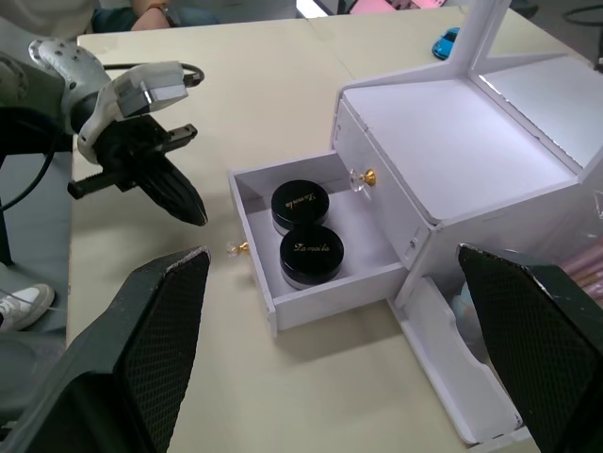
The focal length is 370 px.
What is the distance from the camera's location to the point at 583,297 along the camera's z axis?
6.8 cm

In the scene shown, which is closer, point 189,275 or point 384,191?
point 189,275

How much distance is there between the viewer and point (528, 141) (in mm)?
282

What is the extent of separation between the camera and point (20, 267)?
1081 millimetres

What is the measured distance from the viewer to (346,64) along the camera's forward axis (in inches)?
23.19

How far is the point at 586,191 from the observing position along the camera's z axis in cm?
25.9

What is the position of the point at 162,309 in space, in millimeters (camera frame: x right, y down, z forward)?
(-27, 16, 70)

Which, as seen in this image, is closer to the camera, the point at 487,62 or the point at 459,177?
the point at 459,177

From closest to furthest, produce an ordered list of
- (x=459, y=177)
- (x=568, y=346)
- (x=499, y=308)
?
(x=568, y=346)
(x=499, y=308)
(x=459, y=177)

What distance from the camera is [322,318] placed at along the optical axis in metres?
0.312

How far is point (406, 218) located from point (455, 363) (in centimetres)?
10.5

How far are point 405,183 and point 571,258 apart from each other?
0.155m

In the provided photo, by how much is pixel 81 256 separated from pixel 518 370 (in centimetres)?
35.2

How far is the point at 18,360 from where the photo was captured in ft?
1.430

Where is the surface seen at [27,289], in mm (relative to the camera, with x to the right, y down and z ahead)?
(-757, 176, 1001)

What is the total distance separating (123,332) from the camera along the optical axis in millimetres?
61

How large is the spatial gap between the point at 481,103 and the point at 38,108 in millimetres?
368

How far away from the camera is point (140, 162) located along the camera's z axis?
29.7 centimetres

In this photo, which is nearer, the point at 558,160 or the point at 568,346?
the point at 568,346

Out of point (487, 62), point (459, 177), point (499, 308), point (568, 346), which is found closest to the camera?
point (568, 346)

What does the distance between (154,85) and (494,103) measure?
27.3cm

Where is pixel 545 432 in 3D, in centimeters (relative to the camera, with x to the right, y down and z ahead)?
(4.5, 3.8, 6.7)

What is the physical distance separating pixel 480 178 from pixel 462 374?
13.3 centimetres
